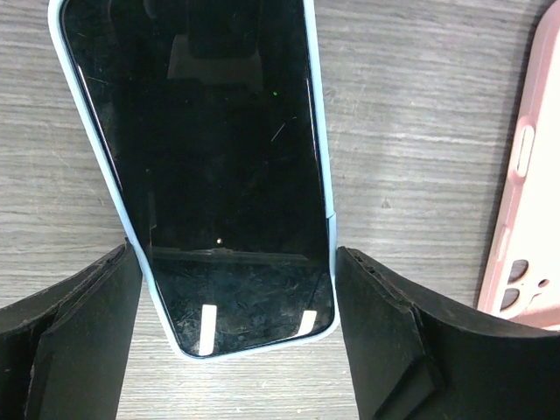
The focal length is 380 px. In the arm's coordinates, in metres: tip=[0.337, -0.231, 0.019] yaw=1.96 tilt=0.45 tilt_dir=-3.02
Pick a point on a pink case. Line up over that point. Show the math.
Pink case: pixel (557, 218)
Where the gripper would land: (239, 257)
Error right in the picture ≈ 0.140 m
Error up in the picture ≈ 0.007 m
Picture right, in the arm's axes = (cos(yaw), sin(yaw)) = (cos(1.96), sin(1.96)) = (-0.379, 0.925)
Picture up, in the arm's axes = (-sin(yaw), cos(yaw)) = (-0.925, -0.379)
Move = error right × picture right + error up × picture up = 0.140 × (-0.379, 0.925) + 0.007 × (-0.925, -0.379) = (-0.060, 0.127) m
New position = tip + move = (0.337, -0.231) + (-0.060, 0.127) = (0.277, -0.104) m
Length of the move = √((-0.060)² + 0.127²) = 0.140 m
Lined up already (within 0.02 m)? 0.140 ≥ 0.02, so no
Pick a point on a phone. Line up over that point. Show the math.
Phone: pixel (192, 72)
Where the gripper would land: (239, 257)
Error right in the picture ≈ -0.015 m
Error up in the picture ≈ 0.069 m
Picture right, in the arm's axes = (cos(yaw), sin(yaw)) = (cos(1.96), sin(1.96)) = (-0.379, 0.925)
Picture up, in the arm's axes = (-sin(yaw), cos(yaw)) = (-0.925, -0.379)
Move = error right × picture right + error up × picture up = -0.015 × (-0.379, 0.925) + 0.069 × (-0.925, -0.379) = (-0.058, -0.040) m
New position = tip + move = (0.337, -0.231) + (-0.058, -0.040) = (0.279, -0.271) m
Length of the move = √((-0.058)² + (-0.040)²) = 0.070 m
Lined up already (within 0.02 m)? 0.070 ≥ 0.02, so no
